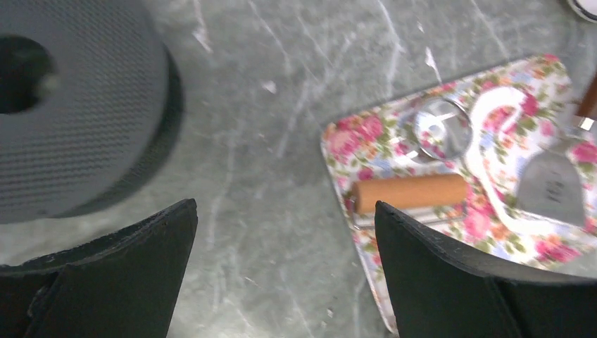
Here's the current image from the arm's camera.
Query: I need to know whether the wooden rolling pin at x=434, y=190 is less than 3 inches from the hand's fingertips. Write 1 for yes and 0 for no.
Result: 0
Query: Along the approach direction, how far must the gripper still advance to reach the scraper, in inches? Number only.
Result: 4.2
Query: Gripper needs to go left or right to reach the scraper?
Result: right
